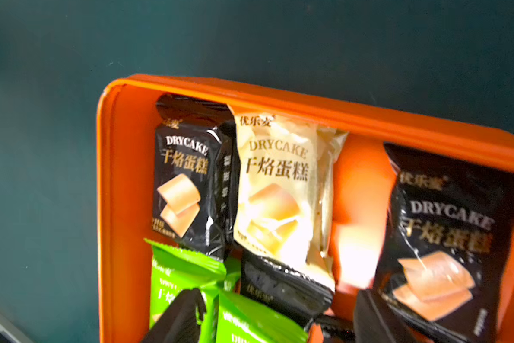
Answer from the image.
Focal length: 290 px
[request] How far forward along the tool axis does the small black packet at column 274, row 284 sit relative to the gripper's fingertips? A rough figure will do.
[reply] 2 in
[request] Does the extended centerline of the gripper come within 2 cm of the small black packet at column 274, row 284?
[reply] no
